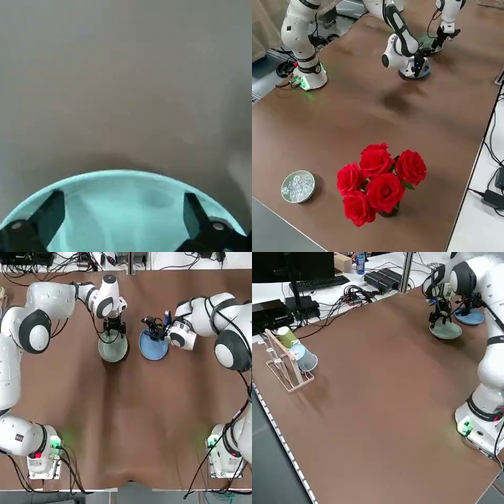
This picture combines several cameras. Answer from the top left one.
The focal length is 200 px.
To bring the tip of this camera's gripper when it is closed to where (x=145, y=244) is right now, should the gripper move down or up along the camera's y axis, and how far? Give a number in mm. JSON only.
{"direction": "down", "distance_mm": 42}

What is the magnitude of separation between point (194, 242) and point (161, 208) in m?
0.076

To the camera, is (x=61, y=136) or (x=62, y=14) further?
(x=61, y=136)

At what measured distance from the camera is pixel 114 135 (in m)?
0.144

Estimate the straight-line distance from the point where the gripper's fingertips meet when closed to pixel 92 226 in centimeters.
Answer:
3.5

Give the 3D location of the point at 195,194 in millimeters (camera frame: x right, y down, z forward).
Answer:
(45, 45, 129)

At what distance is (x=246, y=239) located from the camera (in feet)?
0.297

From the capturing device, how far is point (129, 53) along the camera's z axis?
130mm

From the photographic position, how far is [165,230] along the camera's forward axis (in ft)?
0.507

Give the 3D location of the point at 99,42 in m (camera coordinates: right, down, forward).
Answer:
(-0.017, -0.052, 0.129)

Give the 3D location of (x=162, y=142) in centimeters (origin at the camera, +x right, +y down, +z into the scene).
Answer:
(2.6, 1.2, 14.5)

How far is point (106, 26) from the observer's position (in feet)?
0.413

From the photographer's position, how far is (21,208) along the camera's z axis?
129 millimetres

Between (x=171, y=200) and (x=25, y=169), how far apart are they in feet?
0.361

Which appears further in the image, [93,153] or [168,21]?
[93,153]

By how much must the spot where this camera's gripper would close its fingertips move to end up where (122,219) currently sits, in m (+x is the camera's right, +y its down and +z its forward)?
(-0.003, 0.019, 0.001)

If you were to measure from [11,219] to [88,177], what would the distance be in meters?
0.054

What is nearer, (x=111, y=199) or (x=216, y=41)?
(x=216, y=41)

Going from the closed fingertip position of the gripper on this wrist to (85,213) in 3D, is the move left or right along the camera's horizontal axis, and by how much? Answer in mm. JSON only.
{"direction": "left", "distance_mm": 30}

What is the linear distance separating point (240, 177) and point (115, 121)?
10.4 cm

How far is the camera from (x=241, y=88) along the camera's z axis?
5.23 inches

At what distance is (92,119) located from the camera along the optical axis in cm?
14.2

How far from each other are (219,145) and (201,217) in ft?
0.194

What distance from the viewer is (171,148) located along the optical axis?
146 mm

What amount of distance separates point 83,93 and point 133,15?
0.189ft
